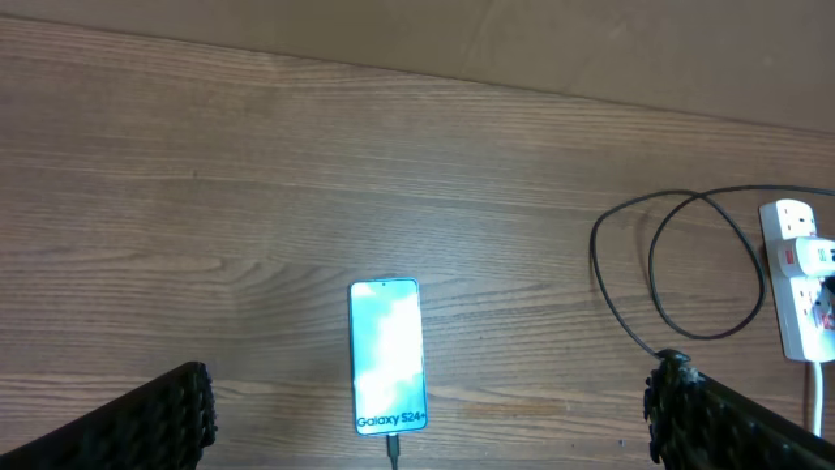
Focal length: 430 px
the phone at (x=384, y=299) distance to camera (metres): 0.46
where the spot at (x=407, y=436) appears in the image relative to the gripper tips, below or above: below
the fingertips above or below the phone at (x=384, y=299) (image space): below
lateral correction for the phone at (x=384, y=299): left
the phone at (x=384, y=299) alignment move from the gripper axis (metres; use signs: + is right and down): [-0.04, 0.19]
